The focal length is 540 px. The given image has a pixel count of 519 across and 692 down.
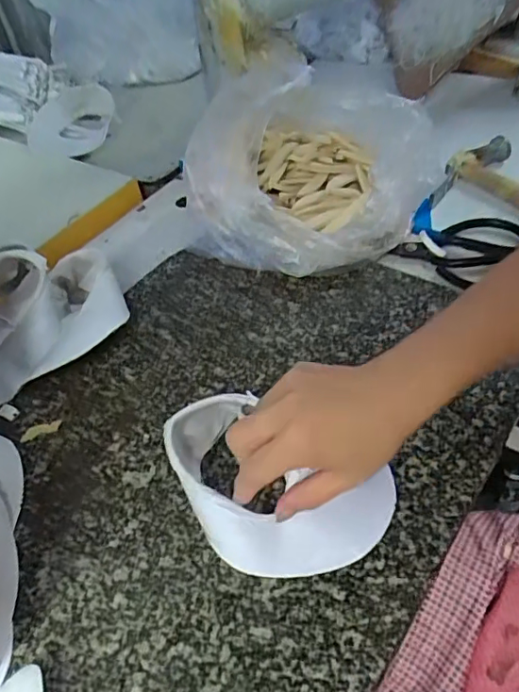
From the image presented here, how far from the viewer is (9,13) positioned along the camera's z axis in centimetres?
210.4

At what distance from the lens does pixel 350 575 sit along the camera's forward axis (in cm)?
34.7

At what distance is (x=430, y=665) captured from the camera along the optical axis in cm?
43.0

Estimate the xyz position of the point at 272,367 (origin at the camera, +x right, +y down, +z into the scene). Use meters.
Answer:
(0.011, 0.019, 0.471)

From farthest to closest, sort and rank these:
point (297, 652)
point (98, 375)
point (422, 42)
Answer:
point (422, 42) > point (98, 375) > point (297, 652)

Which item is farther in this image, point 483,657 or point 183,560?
point 483,657

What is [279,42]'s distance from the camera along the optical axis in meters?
0.63

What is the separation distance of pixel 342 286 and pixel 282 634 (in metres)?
0.32

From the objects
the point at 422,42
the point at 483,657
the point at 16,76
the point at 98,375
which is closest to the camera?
the point at 483,657

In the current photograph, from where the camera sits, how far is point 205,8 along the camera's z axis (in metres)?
0.59

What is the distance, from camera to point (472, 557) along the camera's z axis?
445mm

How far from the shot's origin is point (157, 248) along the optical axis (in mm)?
637

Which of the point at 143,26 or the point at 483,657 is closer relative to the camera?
the point at 483,657

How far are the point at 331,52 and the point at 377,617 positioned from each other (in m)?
0.83

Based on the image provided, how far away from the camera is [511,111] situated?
0.73 meters

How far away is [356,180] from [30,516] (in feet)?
1.44

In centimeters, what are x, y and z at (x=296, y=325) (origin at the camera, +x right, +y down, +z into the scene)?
(3.5, -1.9, 49.9)

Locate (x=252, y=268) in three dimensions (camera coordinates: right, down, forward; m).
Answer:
(-0.007, -0.078, 0.538)

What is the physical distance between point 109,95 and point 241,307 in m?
0.56

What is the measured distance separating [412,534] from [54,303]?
386 millimetres

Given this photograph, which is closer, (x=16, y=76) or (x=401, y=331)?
(x=401, y=331)

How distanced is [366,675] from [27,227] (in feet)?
2.98

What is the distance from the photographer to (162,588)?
0.35 metres
